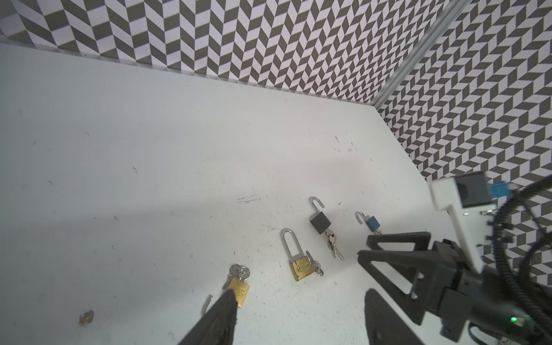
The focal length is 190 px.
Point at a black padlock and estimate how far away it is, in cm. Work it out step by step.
Position in the image: (320, 222)
Endpoints: (311, 197), (324, 231)
Span in pixels = √((324 - 311)² + (231 - 197)²) = 36 px
True span ≈ 6.7 cm
Depth = focal length · true span / span in pixels = 190 · 6.7 / 36 = 35.4 cm
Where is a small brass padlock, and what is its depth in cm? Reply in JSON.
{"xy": [302, 267], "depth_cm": 29.4}
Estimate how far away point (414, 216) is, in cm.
50.8
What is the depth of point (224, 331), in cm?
7.4
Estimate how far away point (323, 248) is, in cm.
34.0
